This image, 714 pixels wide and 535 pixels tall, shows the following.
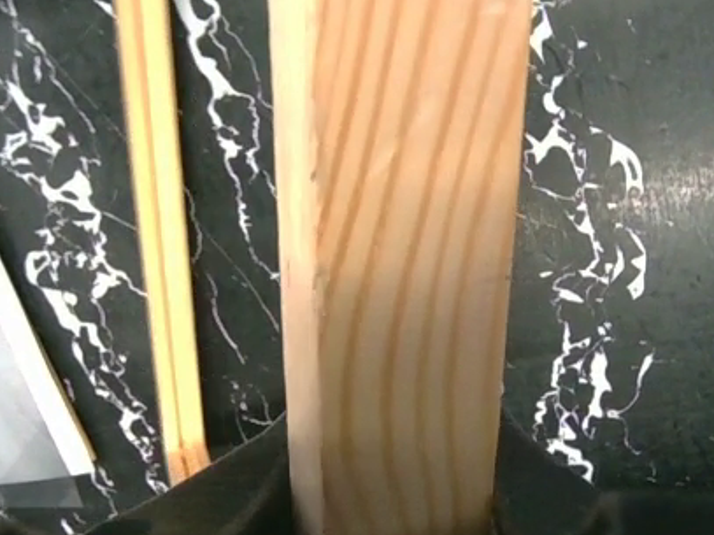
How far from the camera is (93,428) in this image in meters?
0.465

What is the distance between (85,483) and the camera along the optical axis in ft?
1.577

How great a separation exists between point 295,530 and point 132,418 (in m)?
0.388

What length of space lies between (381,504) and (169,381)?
1.206 ft

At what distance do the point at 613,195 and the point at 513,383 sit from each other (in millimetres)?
112

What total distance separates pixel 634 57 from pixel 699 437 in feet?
0.655

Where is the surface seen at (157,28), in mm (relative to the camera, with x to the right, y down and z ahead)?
(-91, -110, 368)

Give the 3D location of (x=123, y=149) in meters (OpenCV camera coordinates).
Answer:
(-0.116, -0.058, 0.398)

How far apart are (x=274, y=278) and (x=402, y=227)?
332 mm

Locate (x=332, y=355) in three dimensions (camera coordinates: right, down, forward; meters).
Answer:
(-0.002, 0.009, 0.078)

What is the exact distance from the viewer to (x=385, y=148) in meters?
0.073

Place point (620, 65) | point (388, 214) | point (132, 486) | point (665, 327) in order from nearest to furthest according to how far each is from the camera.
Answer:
point (388, 214) < point (620, 65) < point (665, 327) < point (132, 486)

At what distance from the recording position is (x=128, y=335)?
436mm

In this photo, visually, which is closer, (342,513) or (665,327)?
(342,513)

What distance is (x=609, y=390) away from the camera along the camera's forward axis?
1.263 feet

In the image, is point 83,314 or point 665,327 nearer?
point 665,327

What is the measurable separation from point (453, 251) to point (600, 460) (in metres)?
0.361

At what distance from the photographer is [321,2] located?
0.069 metres

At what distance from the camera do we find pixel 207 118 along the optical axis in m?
0.383

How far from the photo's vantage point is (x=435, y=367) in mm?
80

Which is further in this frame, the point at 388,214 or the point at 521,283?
the point at 521,283

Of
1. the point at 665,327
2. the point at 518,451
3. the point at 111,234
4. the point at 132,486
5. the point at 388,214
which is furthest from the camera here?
the point at 132,486

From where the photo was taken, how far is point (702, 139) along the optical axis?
33.4cm
